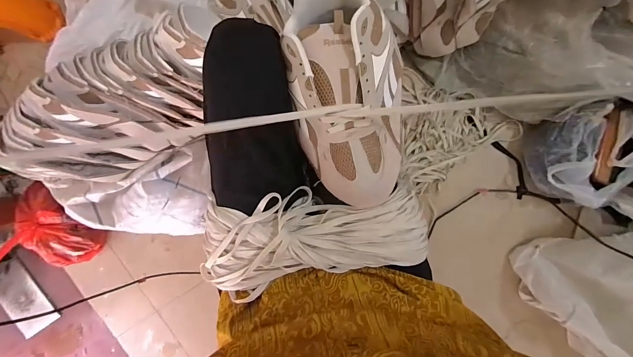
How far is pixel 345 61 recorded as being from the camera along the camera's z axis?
33.0cm

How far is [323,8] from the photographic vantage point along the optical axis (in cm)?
35.3

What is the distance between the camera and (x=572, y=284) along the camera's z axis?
69.8cm

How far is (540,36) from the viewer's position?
1.844 feet

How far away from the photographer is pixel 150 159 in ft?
1.95

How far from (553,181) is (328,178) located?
0.58 meters

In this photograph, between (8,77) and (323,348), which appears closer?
(323,348)

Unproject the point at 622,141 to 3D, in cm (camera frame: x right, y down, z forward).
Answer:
(62.7, -7.5, 60.4)

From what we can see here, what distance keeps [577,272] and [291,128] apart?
2.497 feet

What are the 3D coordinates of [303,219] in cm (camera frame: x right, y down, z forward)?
(-1.7, 5.5, 38.8)

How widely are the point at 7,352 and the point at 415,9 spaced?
131.4 centimetres

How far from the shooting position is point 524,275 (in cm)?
70.5

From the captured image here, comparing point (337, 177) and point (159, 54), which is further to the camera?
point (159, 54)

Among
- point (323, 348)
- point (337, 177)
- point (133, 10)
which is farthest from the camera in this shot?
point (133, 10)

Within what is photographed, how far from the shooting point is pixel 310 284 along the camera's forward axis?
1.217 ft

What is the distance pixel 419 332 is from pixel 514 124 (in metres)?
0.65

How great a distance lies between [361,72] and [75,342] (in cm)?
99.0

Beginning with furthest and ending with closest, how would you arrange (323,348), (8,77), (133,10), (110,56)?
1. (8,77)
2. (133,10)
3. (110,56)
4. (323,348)

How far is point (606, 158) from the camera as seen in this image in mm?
620

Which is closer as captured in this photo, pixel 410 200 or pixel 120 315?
pixel 410 200

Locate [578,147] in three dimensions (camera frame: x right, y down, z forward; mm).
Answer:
(555, -65, 623)

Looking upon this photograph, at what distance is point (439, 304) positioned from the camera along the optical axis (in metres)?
0.37

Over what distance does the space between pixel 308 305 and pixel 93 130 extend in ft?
1.64
